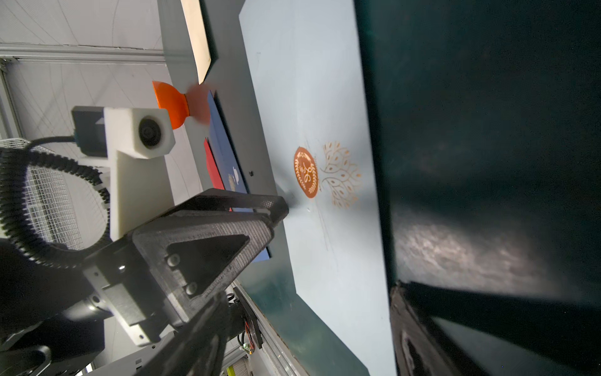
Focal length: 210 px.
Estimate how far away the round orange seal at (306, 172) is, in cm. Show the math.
Physical span ~ 3.1 cm
Endpoints: (301, 147), (311, 197)
Span in the image = sqrt((311 - 301)**2 + (197 - 147)**2) = 51 px
Depth = focal length * physical span / span in the image = 210 * 3.1 / 51 = 12.8 cm
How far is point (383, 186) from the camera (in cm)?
8.8
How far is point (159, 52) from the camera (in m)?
0.702
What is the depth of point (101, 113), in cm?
13.2
